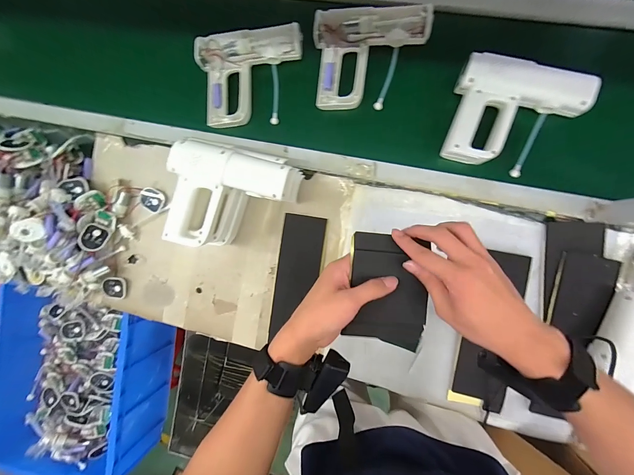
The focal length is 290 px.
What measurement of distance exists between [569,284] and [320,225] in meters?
0.47

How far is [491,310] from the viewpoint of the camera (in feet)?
0.90

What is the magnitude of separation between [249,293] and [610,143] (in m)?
0.93

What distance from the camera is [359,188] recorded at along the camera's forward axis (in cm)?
59.5

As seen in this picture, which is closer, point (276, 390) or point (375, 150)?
point (276, 390)

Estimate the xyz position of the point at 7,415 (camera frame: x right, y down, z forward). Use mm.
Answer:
(-867, 498, 823)

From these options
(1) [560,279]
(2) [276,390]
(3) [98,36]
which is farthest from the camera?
(3) [98,36]

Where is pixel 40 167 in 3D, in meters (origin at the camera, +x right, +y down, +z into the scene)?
(-0.631, -0.160, 0.672)

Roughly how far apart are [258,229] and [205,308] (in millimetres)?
232

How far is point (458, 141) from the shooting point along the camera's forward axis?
21.31 inches

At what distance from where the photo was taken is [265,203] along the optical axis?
620 mm

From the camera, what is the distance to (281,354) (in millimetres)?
307

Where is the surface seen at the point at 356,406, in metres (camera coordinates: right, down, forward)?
(0.075, 0.322, 0.561)

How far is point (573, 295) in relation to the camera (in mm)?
529

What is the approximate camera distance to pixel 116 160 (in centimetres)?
68.4

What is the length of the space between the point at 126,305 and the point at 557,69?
0.99 meters

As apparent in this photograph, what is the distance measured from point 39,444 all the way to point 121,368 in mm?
379

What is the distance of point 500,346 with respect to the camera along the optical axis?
10.68 inches

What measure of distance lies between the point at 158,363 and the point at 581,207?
3.609ft

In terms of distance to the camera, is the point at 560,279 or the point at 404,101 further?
the point at 404,101

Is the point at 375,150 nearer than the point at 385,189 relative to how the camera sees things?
No

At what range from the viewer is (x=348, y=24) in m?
0.57

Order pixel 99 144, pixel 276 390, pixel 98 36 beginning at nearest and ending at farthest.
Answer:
pixel 276 390 < pixel 99 144 < pixel 98 36
